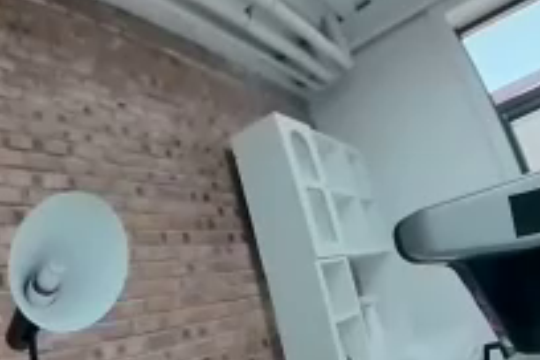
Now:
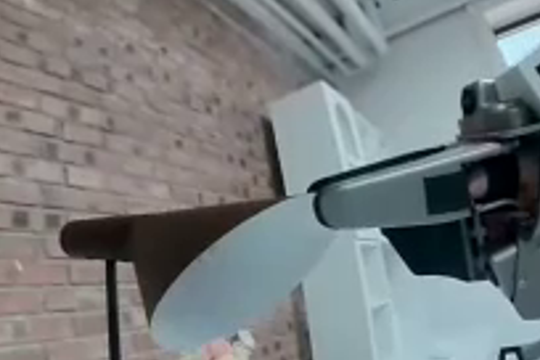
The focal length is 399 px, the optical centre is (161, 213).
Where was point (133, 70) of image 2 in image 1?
[92, 130]
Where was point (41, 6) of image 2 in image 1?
[1, 87]
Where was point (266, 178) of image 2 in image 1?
[232, 208]
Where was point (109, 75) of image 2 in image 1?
[69, 139]
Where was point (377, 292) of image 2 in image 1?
[344, 305]
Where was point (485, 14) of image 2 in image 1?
[446, 15]
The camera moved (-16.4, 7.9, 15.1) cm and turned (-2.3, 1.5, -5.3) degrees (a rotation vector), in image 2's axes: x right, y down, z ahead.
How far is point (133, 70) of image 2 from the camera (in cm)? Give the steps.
In image 1: (92, 130)
Lens distortion: too large to triangulate
Depth by eye ~ 121.4 cm
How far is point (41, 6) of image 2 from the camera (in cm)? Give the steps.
In image 1: (1, 87)
Lens distortion: too large to triangulate
Depth by eye ~ 100.8 cm
